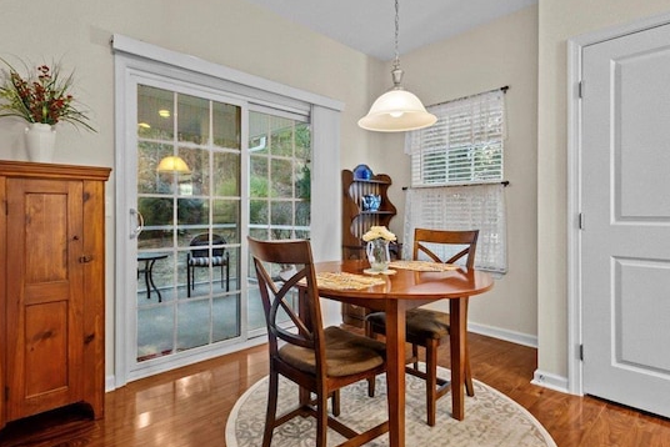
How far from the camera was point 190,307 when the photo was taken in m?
2.94

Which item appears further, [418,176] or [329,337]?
[418,176]

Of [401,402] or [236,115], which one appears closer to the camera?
[401,402]

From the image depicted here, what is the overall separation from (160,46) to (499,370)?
3.33 m

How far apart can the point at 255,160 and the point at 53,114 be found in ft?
5.29

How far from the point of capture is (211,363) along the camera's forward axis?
9.54ft

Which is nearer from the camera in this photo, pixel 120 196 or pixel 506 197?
pixel 120 196

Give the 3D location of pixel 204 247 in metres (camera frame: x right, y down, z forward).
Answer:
(-1.04, 0.19, 3.01)

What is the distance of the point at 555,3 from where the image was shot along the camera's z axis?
2.62 metres

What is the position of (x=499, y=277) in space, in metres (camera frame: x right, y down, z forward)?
(1.48, 0.49, 3.65)

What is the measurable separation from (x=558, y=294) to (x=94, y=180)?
2.92m

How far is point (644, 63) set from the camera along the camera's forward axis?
7.60 feet

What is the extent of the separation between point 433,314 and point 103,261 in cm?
194

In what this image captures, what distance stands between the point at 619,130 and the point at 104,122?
3.17 meters

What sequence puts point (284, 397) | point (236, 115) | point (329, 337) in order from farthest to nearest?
point (236, 115) > point (284, 397) > point (329, 337)

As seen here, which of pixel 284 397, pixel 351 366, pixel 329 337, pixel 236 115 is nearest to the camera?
pixel 351 366

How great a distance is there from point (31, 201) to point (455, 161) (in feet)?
11.2

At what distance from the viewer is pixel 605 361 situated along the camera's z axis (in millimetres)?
2472

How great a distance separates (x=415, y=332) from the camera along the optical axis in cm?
219

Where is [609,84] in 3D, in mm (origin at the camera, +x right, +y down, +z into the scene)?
(1645, -844, 2422)

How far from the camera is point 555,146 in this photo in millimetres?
2653

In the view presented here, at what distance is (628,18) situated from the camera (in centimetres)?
236

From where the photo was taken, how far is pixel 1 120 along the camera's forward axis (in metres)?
1.99
